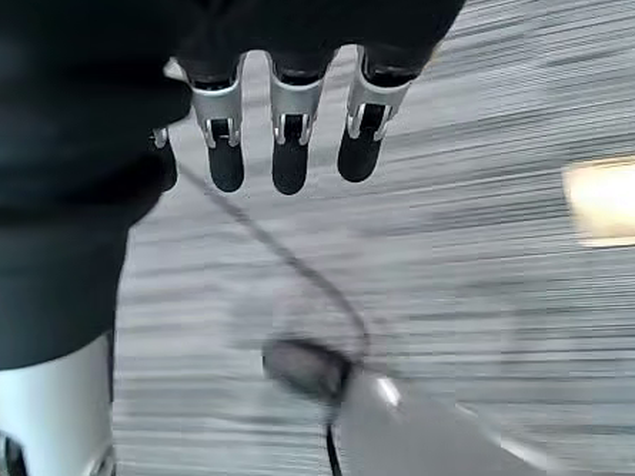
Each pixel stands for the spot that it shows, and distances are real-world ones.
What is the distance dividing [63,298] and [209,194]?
656 mm

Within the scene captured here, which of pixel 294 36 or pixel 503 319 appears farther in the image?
pixel 503 319

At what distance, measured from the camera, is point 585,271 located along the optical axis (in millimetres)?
622

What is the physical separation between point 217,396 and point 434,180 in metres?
0.440

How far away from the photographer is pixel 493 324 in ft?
2.019

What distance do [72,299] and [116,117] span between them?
2.9 centimetres

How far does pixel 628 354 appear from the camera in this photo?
0.594 meters

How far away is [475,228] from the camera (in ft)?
2.125

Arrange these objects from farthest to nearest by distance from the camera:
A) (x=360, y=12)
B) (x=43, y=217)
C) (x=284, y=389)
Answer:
1. (x=284, y=389)
2. (x=360, y=12)
3. (x=43, y=217)

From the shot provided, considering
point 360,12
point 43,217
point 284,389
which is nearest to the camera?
point 43,217

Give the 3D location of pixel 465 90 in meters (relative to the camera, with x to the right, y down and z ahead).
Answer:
(0.203, -0.204, 0.698)

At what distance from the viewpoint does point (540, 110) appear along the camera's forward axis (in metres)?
0.677

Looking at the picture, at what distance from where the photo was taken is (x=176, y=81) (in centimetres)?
6.9

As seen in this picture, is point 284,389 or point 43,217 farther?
point 284,389

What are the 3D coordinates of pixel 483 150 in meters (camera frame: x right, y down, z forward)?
(0.221, -0.116, 0.673)

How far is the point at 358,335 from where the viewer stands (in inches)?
24.24

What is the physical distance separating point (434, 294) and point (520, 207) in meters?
0.159

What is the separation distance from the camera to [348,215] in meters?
0.661

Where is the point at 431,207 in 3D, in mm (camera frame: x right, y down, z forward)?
(154, -40, 660)

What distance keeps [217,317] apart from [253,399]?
13.4cm

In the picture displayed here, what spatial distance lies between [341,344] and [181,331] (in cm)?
25.2

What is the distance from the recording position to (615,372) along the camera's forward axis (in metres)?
0.590

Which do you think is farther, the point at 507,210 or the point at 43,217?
the point at 507,210
